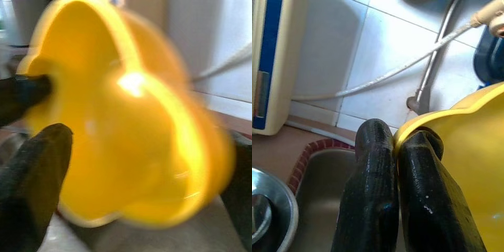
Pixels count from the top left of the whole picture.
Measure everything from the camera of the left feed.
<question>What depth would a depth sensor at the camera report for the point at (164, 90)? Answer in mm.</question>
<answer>63</answer>
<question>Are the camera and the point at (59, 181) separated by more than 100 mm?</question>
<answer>No</answer>
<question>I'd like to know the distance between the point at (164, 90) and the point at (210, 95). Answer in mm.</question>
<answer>439</answer>
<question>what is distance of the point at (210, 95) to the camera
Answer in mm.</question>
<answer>462</answer>
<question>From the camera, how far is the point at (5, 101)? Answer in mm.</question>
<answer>136</answer>
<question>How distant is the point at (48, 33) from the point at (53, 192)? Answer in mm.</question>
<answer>98</answer>
